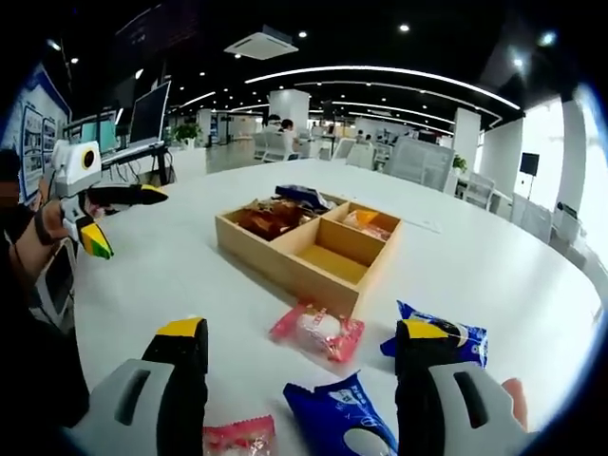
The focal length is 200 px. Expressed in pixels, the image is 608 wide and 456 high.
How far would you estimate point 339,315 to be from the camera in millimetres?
163

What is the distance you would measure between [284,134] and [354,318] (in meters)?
3.165

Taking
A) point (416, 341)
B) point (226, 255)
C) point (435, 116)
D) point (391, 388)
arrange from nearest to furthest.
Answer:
point (416, 341) < point (391, 388) < point (226, 255) < point (435, 116)

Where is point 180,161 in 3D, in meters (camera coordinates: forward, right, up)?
(1.626, -1.203, 0.688)

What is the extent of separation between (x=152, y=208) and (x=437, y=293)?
569mm

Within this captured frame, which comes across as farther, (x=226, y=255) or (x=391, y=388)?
(x=226, y=255)

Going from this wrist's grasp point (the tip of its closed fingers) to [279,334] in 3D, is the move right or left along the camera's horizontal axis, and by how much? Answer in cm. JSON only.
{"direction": "left", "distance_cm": 3.0}

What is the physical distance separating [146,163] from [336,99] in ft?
16.943

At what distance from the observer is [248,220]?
0.241 metres

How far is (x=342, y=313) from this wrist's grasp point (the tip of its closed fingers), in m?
0.047

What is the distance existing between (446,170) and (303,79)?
502.3 centimetres

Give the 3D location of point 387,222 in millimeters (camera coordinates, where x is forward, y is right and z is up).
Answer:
(304, 137, 14)

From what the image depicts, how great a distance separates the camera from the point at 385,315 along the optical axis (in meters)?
0.181

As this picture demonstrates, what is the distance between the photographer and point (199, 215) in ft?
1.169

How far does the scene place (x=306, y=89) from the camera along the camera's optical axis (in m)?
4.572

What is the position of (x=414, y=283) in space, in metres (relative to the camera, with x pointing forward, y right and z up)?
(0.226, 0.147, -0.068)

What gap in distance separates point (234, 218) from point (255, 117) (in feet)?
18.053

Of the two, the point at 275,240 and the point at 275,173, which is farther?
the point at 275,173

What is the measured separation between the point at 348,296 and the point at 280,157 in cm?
322.4

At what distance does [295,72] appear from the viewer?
3.577 metres

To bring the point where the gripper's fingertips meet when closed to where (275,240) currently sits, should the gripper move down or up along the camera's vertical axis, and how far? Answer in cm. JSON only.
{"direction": "up", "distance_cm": 4.6}

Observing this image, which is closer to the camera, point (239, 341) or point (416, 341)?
point (416, 341)

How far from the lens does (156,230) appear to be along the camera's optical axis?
11.41 inches

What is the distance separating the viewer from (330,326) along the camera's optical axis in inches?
5.82

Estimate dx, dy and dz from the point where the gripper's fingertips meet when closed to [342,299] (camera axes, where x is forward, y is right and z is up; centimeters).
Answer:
(3.3, 2.3, -0.2)

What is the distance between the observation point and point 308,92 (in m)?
4.648

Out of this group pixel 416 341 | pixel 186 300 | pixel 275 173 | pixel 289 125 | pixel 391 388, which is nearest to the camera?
pixel 416 341
